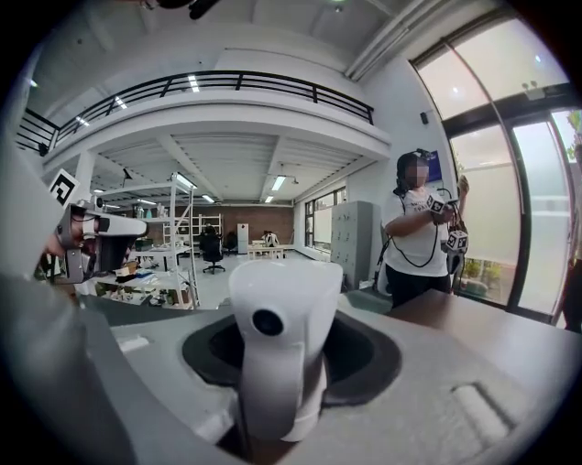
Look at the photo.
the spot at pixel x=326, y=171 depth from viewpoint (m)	3.6
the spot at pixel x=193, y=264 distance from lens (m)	1.9
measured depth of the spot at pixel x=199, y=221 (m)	5.4
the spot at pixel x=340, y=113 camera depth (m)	1.6
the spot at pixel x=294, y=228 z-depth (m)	6.3
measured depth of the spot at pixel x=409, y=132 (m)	1.6
